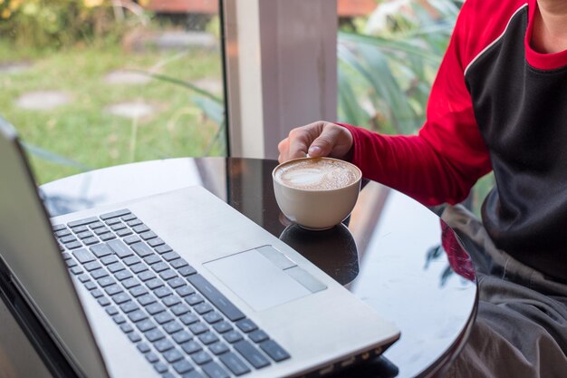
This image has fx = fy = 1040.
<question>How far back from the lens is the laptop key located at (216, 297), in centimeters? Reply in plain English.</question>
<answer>Somewhere near 107.4 cm.</answer>
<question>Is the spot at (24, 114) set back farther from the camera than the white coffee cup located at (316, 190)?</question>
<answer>yes</answer>
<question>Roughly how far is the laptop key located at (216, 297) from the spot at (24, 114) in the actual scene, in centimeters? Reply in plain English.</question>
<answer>Approximately 90.1 cm.</answer>
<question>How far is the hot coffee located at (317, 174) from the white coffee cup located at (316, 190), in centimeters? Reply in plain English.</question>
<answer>My estimate is 6.0 cm.</answer>
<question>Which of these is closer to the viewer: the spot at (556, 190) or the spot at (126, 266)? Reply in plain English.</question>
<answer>Closer: the spot at (126, 266)</answer>
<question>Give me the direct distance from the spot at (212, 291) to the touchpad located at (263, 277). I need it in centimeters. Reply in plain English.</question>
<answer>Roughly 6.0 cm.</answer>
